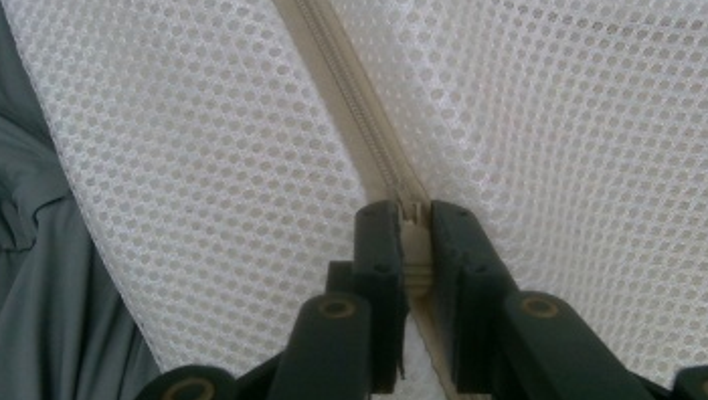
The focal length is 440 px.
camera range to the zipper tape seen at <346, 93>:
3.8 inches
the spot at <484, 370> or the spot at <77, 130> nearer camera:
the spot at <484, 370>
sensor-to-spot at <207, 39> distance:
3.8 inches
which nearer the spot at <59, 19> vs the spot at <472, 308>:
the spot at <472, 308>
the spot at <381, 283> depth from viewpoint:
2.9 inches
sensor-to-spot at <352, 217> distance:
3.7 inches
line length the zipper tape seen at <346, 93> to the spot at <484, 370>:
2.4 inches
